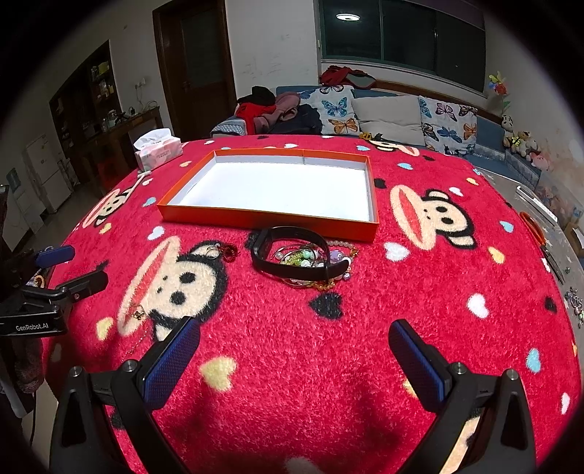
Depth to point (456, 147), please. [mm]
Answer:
1352 millimeters
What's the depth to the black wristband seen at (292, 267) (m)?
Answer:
0.207 meters
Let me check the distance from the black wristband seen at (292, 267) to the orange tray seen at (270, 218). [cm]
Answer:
7.8 centimeters
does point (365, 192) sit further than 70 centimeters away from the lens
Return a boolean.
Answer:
false
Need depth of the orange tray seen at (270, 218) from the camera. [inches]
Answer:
10.2 inches
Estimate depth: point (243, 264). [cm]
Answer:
23.8 centimeters
